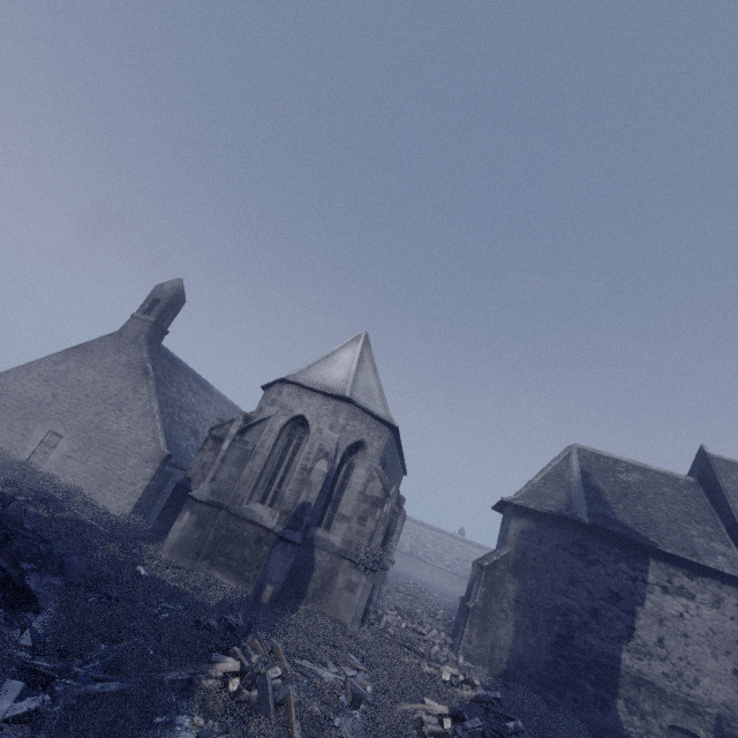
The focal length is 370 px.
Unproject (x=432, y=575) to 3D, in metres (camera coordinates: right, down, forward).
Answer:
(10.48, 33.88, 60.41)

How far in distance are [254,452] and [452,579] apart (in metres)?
58.2

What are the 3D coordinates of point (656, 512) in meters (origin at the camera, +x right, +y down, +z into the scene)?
(13.01, 6.49, 16.69)

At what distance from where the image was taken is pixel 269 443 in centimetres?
1408

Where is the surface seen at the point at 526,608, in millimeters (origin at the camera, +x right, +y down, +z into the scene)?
(6782, 10309, 15898)

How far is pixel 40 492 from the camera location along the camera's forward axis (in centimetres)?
1205

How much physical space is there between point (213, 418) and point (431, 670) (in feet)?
69.6

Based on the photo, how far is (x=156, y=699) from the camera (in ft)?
17.6

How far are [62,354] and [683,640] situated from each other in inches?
1288

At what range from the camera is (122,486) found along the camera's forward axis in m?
17.2

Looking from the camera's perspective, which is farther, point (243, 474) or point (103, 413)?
point (103, 413)

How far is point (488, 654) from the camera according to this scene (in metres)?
16.0

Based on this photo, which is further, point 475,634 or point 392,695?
point 475,634

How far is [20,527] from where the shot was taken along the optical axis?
344 inches

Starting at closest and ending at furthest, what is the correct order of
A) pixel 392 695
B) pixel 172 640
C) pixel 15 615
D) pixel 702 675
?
pixel 15 615, pixel 172 640, pixel 392 695, pixel 702 675

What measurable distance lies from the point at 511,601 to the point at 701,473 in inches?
480

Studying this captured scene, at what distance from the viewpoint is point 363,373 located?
16.8m

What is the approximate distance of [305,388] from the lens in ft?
48.9

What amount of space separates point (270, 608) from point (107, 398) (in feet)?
50.4

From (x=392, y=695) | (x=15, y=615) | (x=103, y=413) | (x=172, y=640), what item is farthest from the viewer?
(x=103, y=413)

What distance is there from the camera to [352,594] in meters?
12.8

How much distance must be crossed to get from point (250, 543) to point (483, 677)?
9776 millimetres

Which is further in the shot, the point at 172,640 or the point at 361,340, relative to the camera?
the point at 361,340
